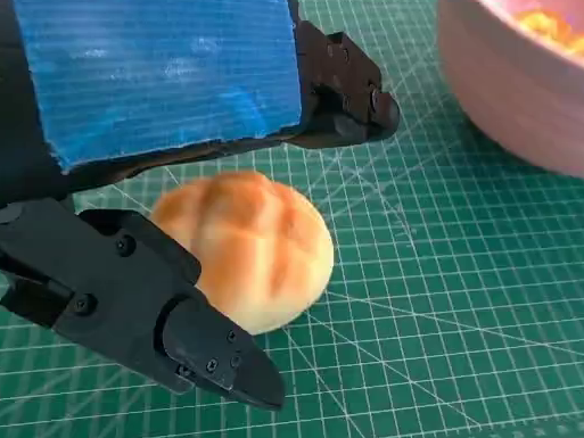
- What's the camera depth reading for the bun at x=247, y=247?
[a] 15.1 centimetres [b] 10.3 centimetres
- [a] 15.1 centimetres
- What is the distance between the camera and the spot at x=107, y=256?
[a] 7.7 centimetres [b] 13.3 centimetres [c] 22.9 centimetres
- [a] 7.7 centimetres
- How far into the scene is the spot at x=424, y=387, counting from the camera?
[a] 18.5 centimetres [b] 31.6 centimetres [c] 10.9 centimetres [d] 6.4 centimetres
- [a] 18.5 centimetres
